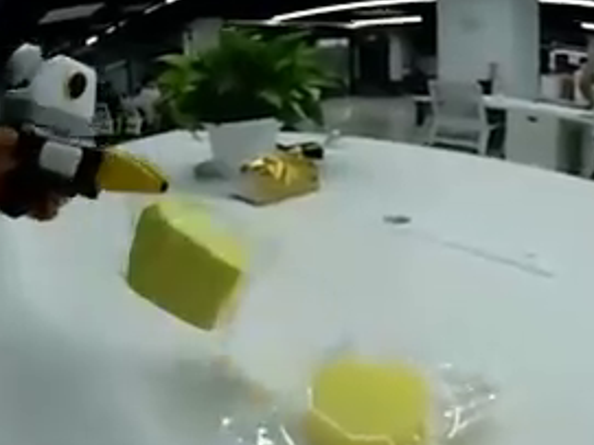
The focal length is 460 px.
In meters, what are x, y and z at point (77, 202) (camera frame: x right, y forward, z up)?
(-0.525, 1.037, 0.070)

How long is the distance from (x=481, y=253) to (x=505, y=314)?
6.11 inches

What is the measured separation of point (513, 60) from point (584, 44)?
3.976ft

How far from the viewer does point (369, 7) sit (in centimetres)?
530.7

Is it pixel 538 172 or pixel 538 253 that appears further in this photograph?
pixel 538 172

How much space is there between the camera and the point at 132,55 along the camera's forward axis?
519.9 centimetres

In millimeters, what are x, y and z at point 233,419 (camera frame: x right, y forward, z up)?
(-46, 305, -138)

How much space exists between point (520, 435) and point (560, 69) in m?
6.114

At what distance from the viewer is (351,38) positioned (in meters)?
5.472

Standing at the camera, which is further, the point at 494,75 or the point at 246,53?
the point at 494,75

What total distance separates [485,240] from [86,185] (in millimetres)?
491

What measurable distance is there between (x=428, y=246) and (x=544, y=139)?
276.3cm

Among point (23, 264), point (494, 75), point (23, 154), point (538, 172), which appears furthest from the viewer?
point (494, 75)

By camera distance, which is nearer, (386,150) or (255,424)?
(255,424)

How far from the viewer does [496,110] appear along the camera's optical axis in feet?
10.408

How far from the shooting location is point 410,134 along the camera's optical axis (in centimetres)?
486.2

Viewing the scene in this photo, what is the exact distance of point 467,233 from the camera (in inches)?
24.24

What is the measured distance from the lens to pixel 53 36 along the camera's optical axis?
4.830 metres

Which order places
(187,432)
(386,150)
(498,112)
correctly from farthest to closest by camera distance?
(498,112)
(386,150)
(187,432)

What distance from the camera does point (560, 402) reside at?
28.4cm

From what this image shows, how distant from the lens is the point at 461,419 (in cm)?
27.6

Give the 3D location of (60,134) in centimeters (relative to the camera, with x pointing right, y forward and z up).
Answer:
(-19.8, 35.5, 8.4)

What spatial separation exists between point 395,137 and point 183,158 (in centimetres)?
392.6
